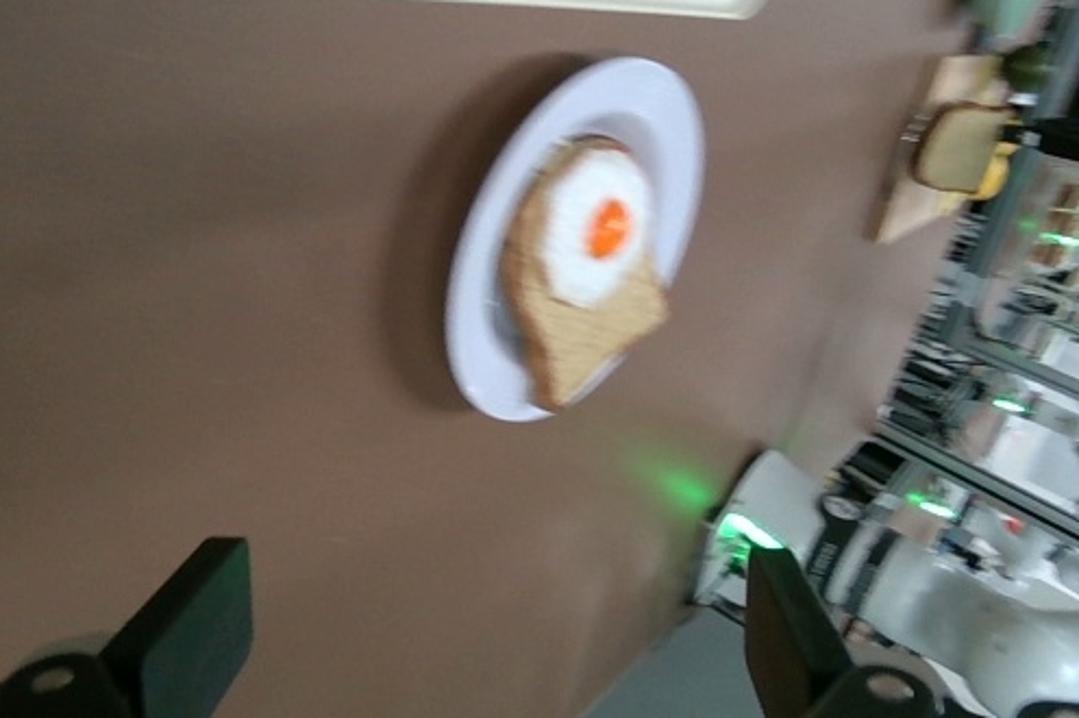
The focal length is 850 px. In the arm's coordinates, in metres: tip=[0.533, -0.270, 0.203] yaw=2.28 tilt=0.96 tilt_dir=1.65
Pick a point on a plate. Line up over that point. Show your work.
Plate: at (636, 101)
Spot straight below the gripper: (46, 240)
Error right in the image ≈ 0.293 m
Error up in the image ≈ -0.041 m, ignoring height (the point only appears above the landing spot because of the viewpoint)
Image right, in the arm's axes = (cos(yaw), sin(yaw)) = (cos(2.28), sin(2.28)) = (-0.651, 0.759)
Image up, in the arm's axes = (-sin(yaw), cos(yaw)) = (-0.759, -0.651)
Move = error right · image right + error up · image up = 0.293 · (-0.651, 0.759) + (-0.041) · (-0.759, -0.651) = (-0.160, 0.249) m
New position = tip + move = (0.533, -0.270) + (-0.160, 0.249) = (0.373, -0.021) m
Distance to move = √((-0.160)² + 0.249²) = 0.296 m
Already lined up (within 0.02 m)? 0.296 ≥ 0.02, so no
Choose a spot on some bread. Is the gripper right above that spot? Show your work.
Bread: at (573, 340)
Spot straight below the gripper: (46, 240)
Error right in the image ≈ 0.230 m
Error up in the image ≈ -0.167 m
Image right, in the arm's axes = (cos(yaw), sin(yaw)) = (cos(2.28), sin(2.28)) = (-0.651, 0.759)
Image up, in the arm's axes = (-sin(yaw), cos(yaw)) = (-0.759, -0.651)
Move = error right · image right + error up · image up = 0.230 · (-0.651, 0.759) + (-0.167) · (-0.759, -0.651) = (-0.023, 0.283) m
New position = tip + move = (0.533, -0.270) + (-0.023, 0.283) = (0.510, 0.013) m
Distance to move = √((-0.023)² + 0.283²) = 0.284 m
Lined up (within 0.02 m)? 0.284 ≥ 0.02, so no
